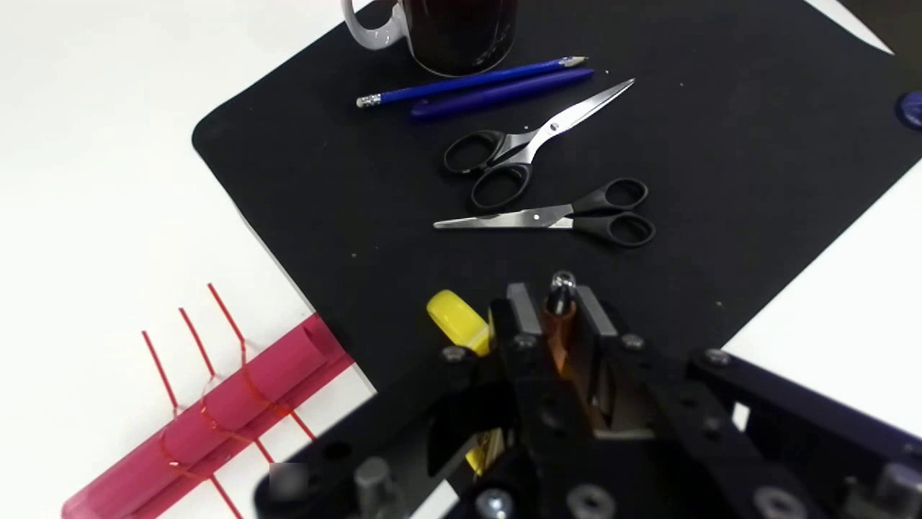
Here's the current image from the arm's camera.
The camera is thirty-two centimetres above the tabletop.
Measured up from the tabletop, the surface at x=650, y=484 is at twenty-three centimetres.
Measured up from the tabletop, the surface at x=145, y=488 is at two centimetres.
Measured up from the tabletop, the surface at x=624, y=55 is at zero centimetres.
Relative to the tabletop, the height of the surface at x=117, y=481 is two centimetres.
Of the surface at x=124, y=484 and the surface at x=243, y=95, the surface at x=243, y=95 is lower.
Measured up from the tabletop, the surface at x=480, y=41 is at three centimetres.
